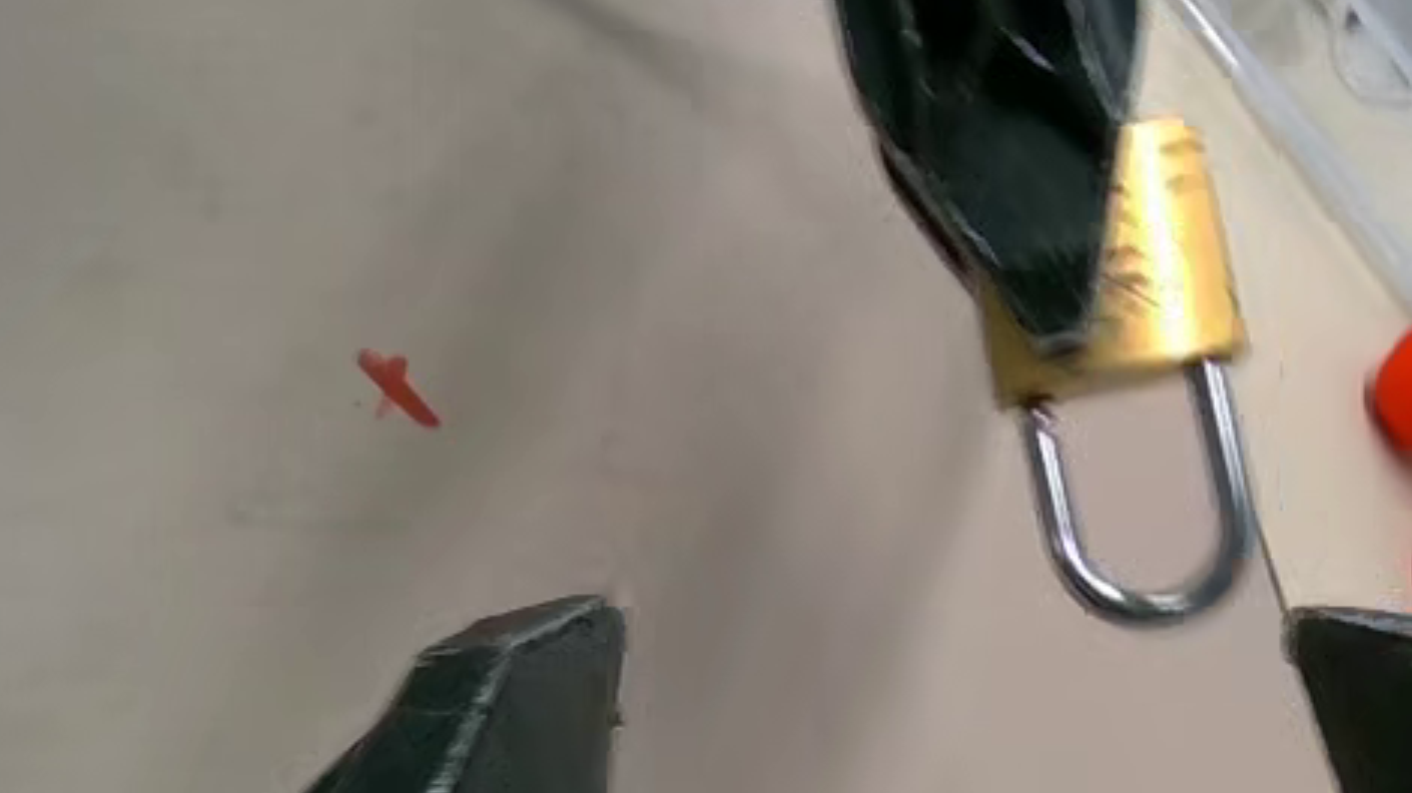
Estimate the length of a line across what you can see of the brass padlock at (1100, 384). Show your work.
Actual span ≈ 2.3 cm
Edge pixels: (1004, 405), (1239, 355)
Span in the image = √((1239 - 1004)² + (405 - 355)²) = 240 px
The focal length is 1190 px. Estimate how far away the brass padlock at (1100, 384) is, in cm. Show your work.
Distance = focal length · actual span / span in the image = 1190 · 2.3 / 240 = 11.4 cm
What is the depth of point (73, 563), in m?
0.150
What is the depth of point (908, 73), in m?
0.110
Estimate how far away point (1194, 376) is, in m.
0.116
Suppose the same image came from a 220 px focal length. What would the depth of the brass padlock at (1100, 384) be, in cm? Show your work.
Distance = focal length · actual span / span in the image = 220 · 2.3 / 240 = 2.1 cm
